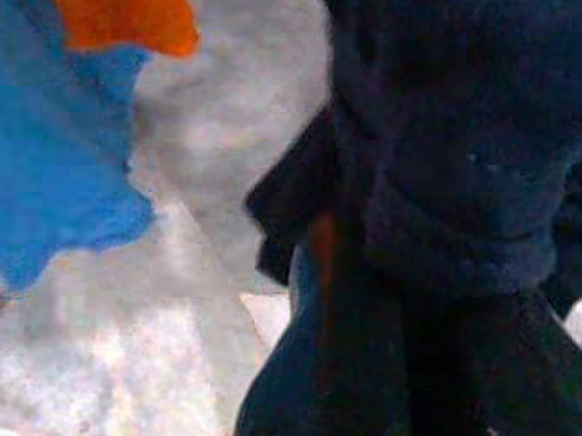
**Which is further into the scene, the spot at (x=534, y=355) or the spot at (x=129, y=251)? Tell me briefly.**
I think the spot at (x=129, y=251).

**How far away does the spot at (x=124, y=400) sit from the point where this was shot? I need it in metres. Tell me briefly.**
It's 0.704 m away.

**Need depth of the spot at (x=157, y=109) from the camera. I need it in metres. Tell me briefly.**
Around 0.829 m.

